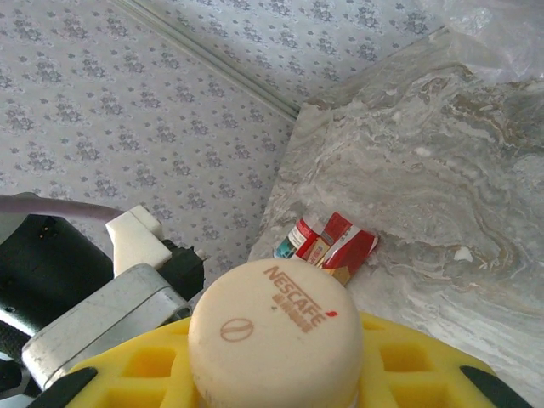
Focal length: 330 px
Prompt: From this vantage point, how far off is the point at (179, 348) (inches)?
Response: 3 in

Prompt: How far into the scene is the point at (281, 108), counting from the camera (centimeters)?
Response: 95 cm

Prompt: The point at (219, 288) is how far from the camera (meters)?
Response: 0.07 m

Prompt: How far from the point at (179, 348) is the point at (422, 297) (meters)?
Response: 0.40 m

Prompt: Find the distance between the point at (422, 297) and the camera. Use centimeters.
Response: 40 cm

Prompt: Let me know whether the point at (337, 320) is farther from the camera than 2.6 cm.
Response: yes

